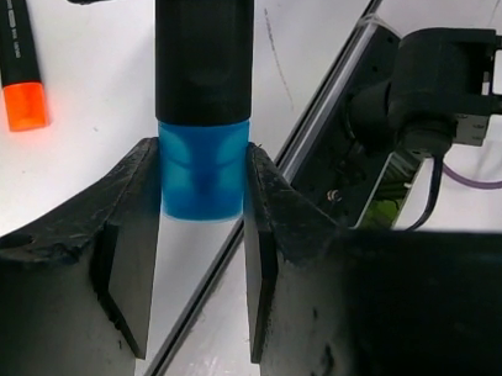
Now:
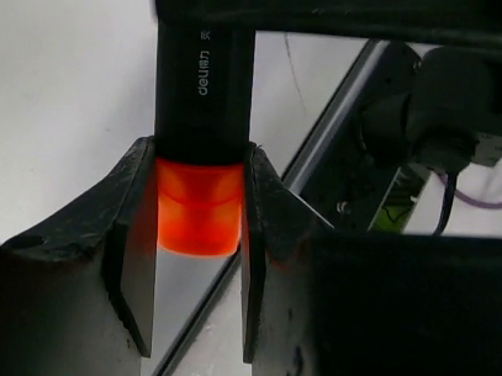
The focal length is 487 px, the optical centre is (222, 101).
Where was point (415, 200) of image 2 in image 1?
[408, 186]
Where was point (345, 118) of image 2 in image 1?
[334, 107]
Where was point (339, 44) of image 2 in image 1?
[323, 34]
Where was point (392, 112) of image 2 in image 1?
[378, 97]
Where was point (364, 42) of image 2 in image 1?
[350, 32]
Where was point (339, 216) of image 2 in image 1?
[330, 204]
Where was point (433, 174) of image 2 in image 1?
[427, 158]
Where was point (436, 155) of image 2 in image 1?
[418, 140]
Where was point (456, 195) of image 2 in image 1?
[453, 177]
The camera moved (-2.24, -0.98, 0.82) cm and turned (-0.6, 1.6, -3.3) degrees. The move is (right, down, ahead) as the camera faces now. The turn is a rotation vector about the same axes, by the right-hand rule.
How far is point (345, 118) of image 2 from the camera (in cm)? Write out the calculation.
Match in image 1: (334, 107)
Lens distortion: small
Corrected for the turn = (334, 107) rotated by (0.6, -1.6, 3.3) degrees = (319, 108)
Disparity in x = 319 - 345 = -26 px
Pixels from centre = 319 - 222 = 97 px
Depth = (focal length × move right - pixels from centre × move ahead) / disparity = (487 × (-2.24) - 97 × 0.82) / (-26) = (-1090.88 - 79.54) / (-26) = -1170.42 / (-26) = 45.0 cm
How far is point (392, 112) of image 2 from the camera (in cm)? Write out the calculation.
Match in image 1: (378, 97)
Lens distortion: small
Corrected for the turn = (378, 97) rotated by (0.6, -1.6, 3.3) degrees = (363, 100)
Disparity in x = 363 - 392 = -29 px
Pixels from centre = 363 - 222 = 141 px
Depth = (focal length × move right - pixels from centre × move ahead) / disparity = (487 × (-2.24) - 141 × 0.82) / (-29) = (-1090.88 - 115.62) / (-29) = -1206.5 / (-29) = 41.6 cm
